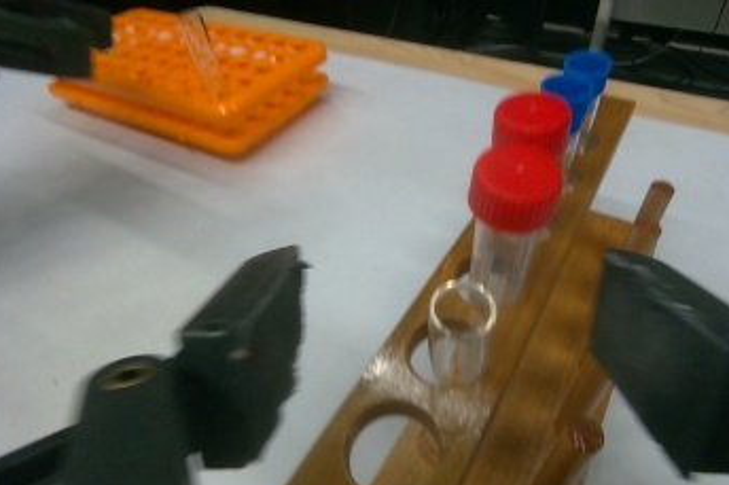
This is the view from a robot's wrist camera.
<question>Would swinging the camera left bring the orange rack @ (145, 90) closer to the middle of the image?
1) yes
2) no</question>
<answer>1</answer>
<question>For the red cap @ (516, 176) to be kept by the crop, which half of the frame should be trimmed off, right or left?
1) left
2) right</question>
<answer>1</answer>
